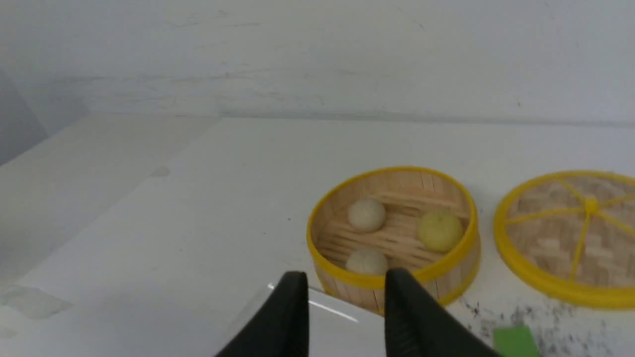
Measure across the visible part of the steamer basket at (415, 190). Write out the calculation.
True size ≈ 20.3 cm
Edge pixels: (310, 252), (477, 226)
Size in the image = √((477 − 310)² + (252 − 226)²) = 169 px
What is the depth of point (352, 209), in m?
0.624
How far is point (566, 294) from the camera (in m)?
0.487
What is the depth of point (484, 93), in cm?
79.1
